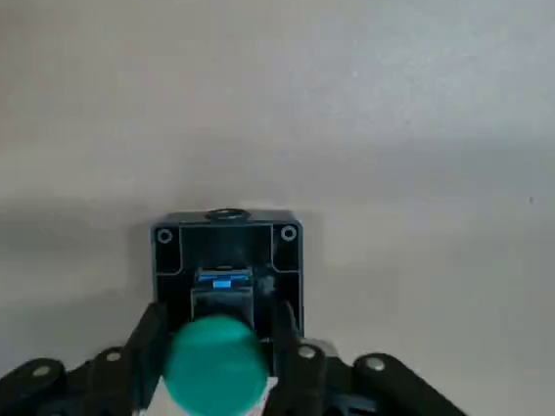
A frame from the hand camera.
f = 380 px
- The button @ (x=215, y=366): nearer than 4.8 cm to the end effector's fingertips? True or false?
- true
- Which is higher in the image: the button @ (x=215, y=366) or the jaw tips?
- the jaw tips
